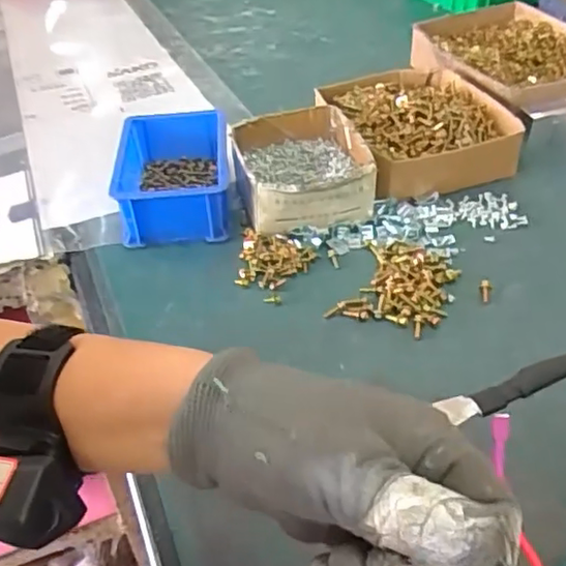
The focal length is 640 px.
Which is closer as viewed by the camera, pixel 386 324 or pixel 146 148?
pixel 386 324

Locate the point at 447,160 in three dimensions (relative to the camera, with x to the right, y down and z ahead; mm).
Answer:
(140, -104, 565)

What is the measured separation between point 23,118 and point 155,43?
25.6 centimetres

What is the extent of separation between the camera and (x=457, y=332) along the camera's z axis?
46.3 cm

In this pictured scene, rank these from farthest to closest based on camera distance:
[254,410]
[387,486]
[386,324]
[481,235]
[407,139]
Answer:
[407,139] > [481,235] > [386,324] > [254,410] > [387,486]

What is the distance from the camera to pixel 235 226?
1.843 ft

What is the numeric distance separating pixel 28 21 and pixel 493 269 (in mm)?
1031

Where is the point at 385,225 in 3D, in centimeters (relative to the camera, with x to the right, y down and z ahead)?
(8.6, -4.8, 55.3)

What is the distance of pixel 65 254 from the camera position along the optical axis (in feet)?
1.777

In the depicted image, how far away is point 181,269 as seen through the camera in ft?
1.741

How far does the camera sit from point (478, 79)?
26.25 inches

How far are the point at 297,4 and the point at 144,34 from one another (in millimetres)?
241

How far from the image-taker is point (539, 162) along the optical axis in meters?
0.623

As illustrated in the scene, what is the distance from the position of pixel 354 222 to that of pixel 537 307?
6.42 inches

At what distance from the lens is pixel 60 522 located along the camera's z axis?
255 millimetres

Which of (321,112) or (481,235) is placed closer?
(481,235)

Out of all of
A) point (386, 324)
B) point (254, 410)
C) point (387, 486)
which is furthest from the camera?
point (386, 324)

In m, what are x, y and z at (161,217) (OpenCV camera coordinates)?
(-0.101, -0.053, 0.531)

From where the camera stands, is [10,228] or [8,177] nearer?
[10,228]

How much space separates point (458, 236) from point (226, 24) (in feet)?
1.917

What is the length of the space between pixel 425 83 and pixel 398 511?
0.576 m

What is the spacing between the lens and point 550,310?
18.81 inches

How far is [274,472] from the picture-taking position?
0.221 meters
